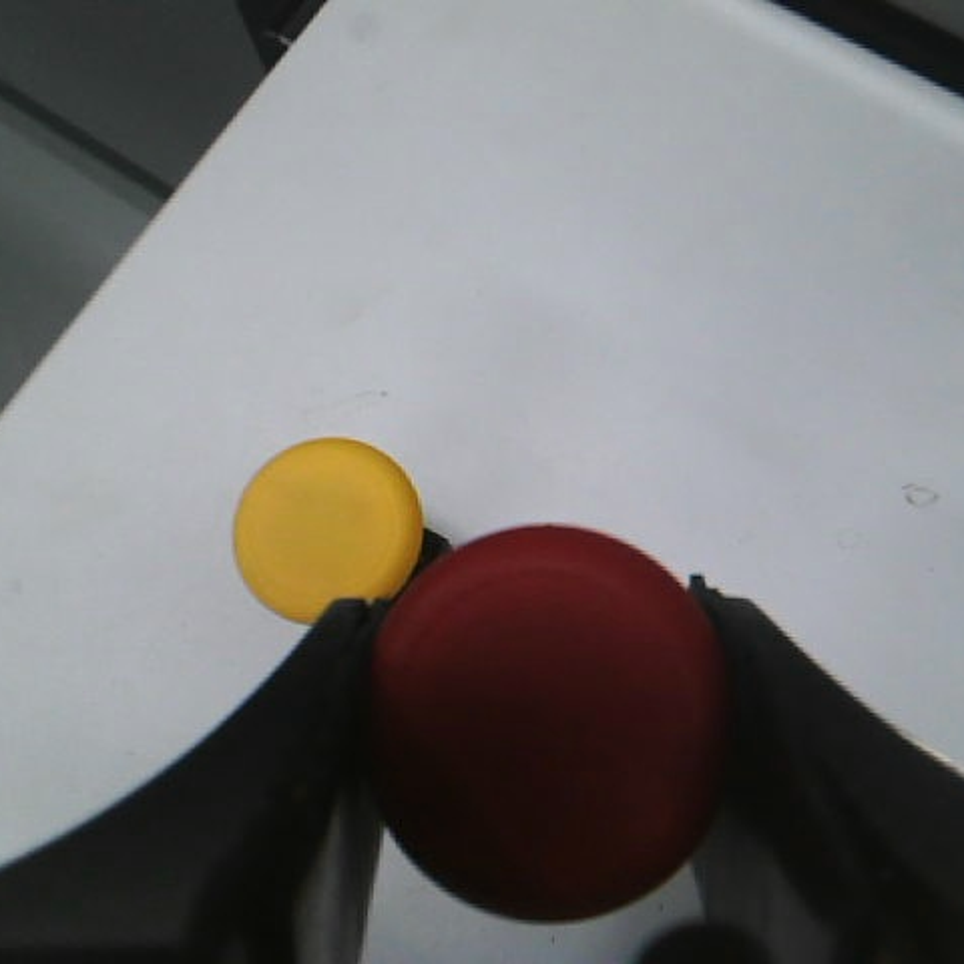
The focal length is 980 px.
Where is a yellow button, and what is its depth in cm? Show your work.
Pixel: (328, 527)
Opposite edges: (237, 554), (417, 497)
Apparent span = √((417 − 237)² + (554 − 497)²) = 189 px
Physical span ≈ 3.6 cm
Distance from the camera = focal length × physical span ÷ apparent span = 980 × 3.6 ÷ 189 = 18.7 cm
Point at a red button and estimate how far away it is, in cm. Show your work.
Pixel: (553, 693)
Opposite edges: (549, 527), (549, 918)
Apparent span = 918 − 527 = 391 px
Physical span ≈ 3.9 cm
Distance from the camera = focal length × physical span ÷ apparent span = 980 × 3.9 ÷ 391 = 9.8 cm
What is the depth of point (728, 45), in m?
0.309
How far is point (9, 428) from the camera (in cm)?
27.8
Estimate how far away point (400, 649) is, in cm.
10.3
